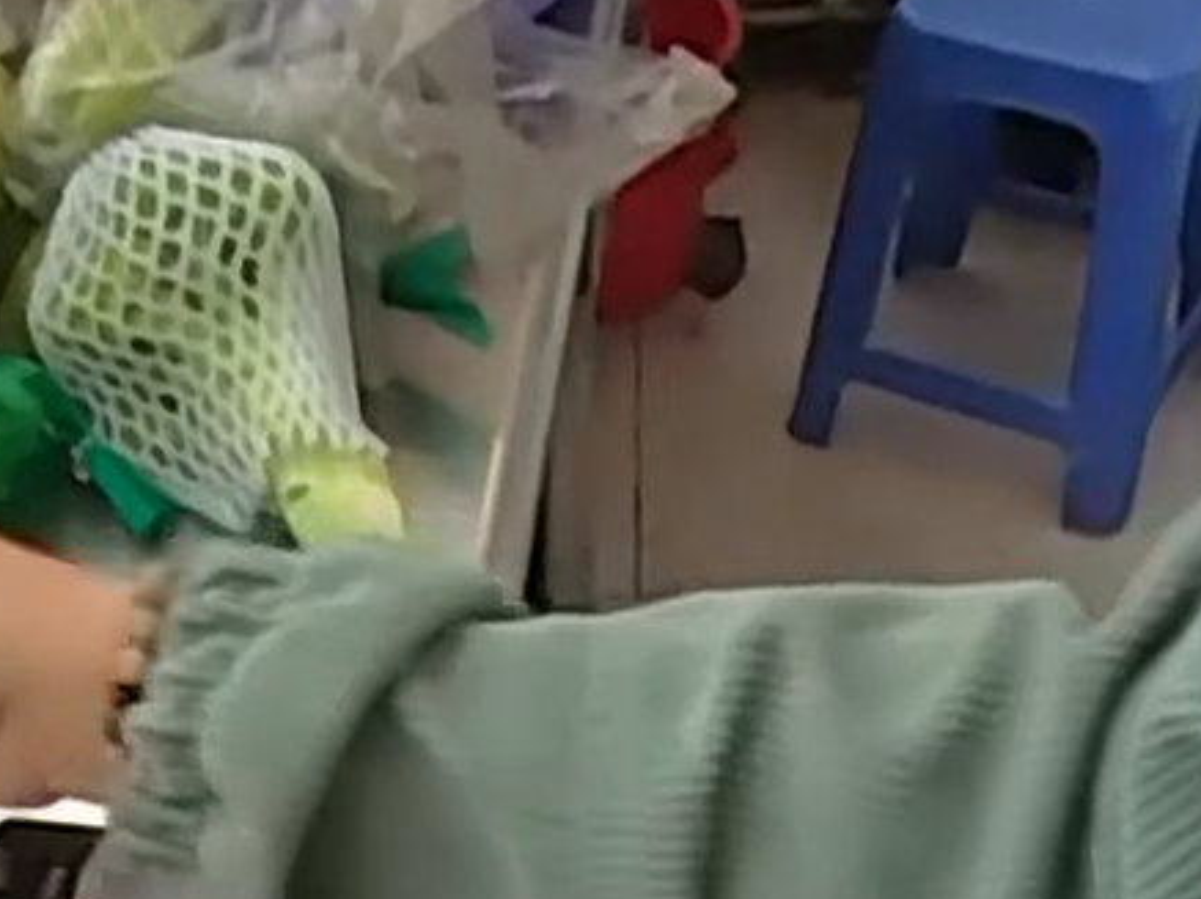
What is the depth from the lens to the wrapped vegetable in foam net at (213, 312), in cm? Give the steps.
Opposite edges: (213, 133), (216, 528)
Actual size across the view ≈ 15.0 cm
Size in pixels = √((216 - 213)² + (528 - 133)²) = 395 px
Focal length ≈ 2090 px
Depth = focal length × actual size / size in pixels = 2090 × 15.0 / 395 = 79.4 cm
